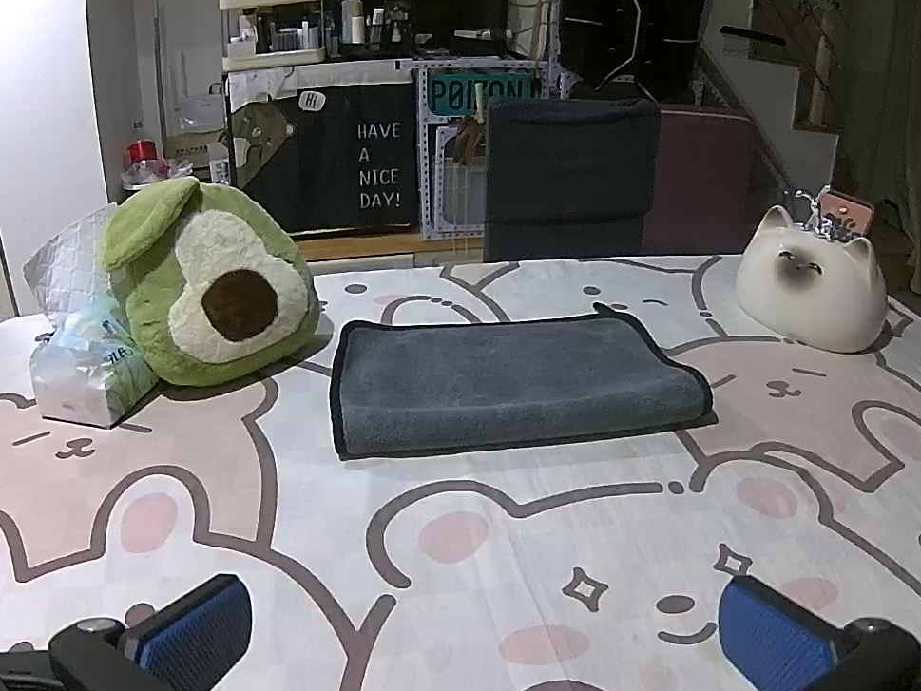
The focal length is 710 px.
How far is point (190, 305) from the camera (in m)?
0.55
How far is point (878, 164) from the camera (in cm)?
281.1
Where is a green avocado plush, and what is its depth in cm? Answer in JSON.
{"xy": [214, 291], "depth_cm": 55.9}
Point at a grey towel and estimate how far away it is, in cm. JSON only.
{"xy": [552, 380], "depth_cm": 59.1}
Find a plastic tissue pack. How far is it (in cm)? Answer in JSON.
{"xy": [93, 372], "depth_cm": 51.5}
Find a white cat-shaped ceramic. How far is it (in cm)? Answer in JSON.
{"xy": [806, 286], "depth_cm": 66.1}
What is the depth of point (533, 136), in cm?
132.8
